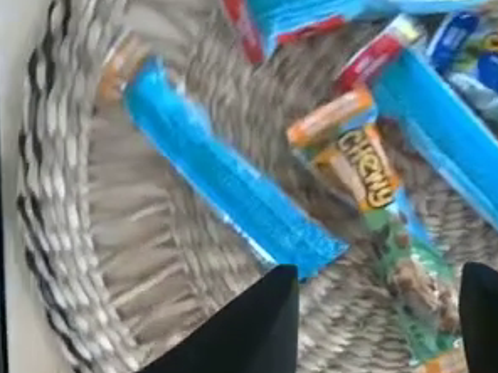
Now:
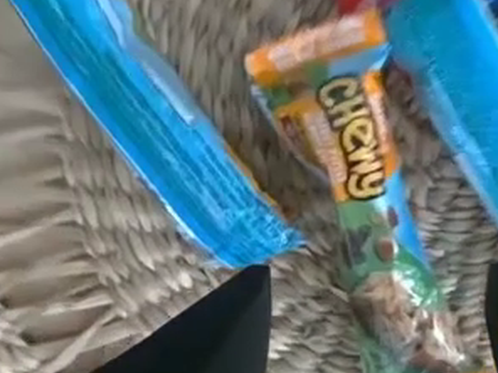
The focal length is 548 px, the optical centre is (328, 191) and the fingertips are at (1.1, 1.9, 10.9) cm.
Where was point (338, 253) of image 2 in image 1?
[372, 260]
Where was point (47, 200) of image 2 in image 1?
[162, 258]
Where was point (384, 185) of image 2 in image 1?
[393, 196]
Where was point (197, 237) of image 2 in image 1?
[272, 258]
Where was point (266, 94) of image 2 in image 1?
[303, 152]
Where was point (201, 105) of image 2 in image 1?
[260, 170]
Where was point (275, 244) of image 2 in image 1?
[326, 251]
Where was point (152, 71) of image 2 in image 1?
[229, 150]
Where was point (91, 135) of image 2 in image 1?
[188, 205]
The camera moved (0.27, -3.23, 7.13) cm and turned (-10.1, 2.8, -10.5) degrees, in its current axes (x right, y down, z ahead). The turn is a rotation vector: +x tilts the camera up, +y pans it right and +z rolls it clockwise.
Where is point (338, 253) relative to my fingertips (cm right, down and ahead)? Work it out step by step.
Match in image 1: (372, 260)
Lens distortion: small
With the camera's turn undone = (372, 260) rotated by (10.1, -2.8, 10.5) degrees = (341, 168)
Shift in y = 168 − 253 = -85 px
Pixels from centre = 168 − 191 = -23 px
Depth = (focal length × move down − pixels from centre × move ahead) ÷ shift = (548 × (-3.23) − (-23) × 7.13) ÷ (-85) = (-1770.04 − (-163.99)) ÷ (-85) = -1606.05 ÷ (-85) = 18.9 cm
Right of the camera = (x − centre x) × depth ÷ focal length = (338 − 328) × 18.9 ÷ 548 = 0.3 cm
Down from the camera = (y − centre y) × depth ÷ focal length = (253 − 191) × 18.9 ÷ 548 = 2.1 cm
From the fingertips = (right, down, depth) − fingertips = (0.3, 2.1, 18.9) − (1.1, 1.9, 10.9) = (-0.8, 0.2, 8.0) cm
Would closing now pinch that exact spot? no
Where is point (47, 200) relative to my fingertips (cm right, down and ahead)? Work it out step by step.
Match in image 1: (162, 258)
Lens distortion: small
With the camera's turn undone = (162, 258) rotated by (10.1, -2.8, 10.5) degrees = (132, 128)
Shift in x = 132 − 47 = 85 px
Pixels from centre = 132 − 328 = -196 px
Depth = (focal length × move right − pixels from centre × move ahead) ÷ shift = (548 × 0.27 − (-196) × 7.13) ÷ 85 = (147.96 − (-1397.48)) ÷ 85 = 1545.44 ÷ 85 = 18.2 cm
Right of the camera = (x − centre x) × depth ÷ focal length = (47 − 328) × 18.2 ÷ 548 = -9.3 cm
Down from the camera = (y − centre y) × depth ÷ focal length = (200 − 191) × 18.2 ÷ 548 = 0.3 cm
From the fingertips = (right, down, depth) − fingertips = (-9.3, 0.3, 18.2) − (1.1, 1.9, 10.9) = (-10.4, -1.6, 7.3) cm
Would closing now pinch that exact spot? no
